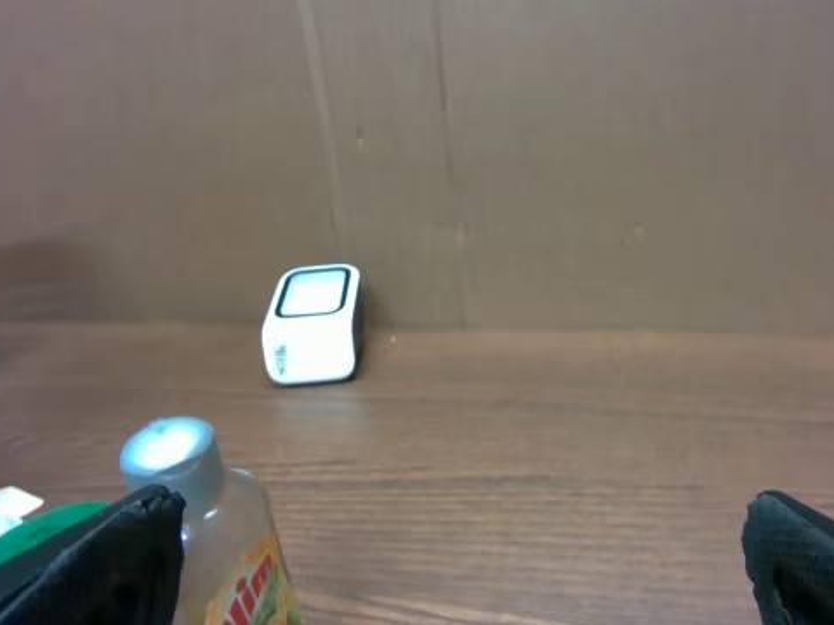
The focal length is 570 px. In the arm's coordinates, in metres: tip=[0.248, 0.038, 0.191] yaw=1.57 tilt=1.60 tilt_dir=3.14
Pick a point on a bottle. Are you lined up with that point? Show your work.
Bottle: at (235, 589)
Spot straight below the gripper: below the image
Error right in the image ≈ -0.098 m
Error up in the image ≈ 0.078 m
Image right, in the arm's axes = (cos(yaw), sin(yaw)) = (cos(1.57), sin(1.57)) = (0.001, 1.000)
Image up, in the arm's axes = (-sin(yaw), cos(yaw)) = (-1.000, 0.001)
Move = error right * image right + error up * image up = -0.098 * (0.001, 1.000) + 0.078 * (-1.000, 0.001) = (-0.078, -0.098) m
Target = tip + move = (0.248, 0.038) + (-0.078, -0.098) = (0.170, -0.060) m
Distance to move = sqrt((-0.078)^2 + (-0.098)^2) = 0.125 m
Lined up (within 0.02 m)? 0.125 >= 0.02, so no
